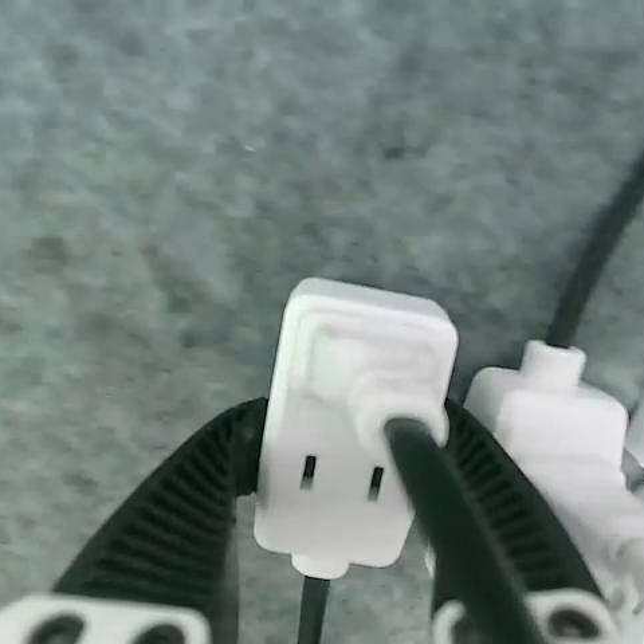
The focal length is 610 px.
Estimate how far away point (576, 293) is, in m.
0.128
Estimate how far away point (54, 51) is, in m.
0.108
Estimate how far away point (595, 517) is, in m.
0.114
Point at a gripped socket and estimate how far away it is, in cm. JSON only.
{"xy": [344, 342], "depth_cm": 10.6}
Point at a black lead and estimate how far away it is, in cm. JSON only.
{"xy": [438, 525], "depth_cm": 6.8}
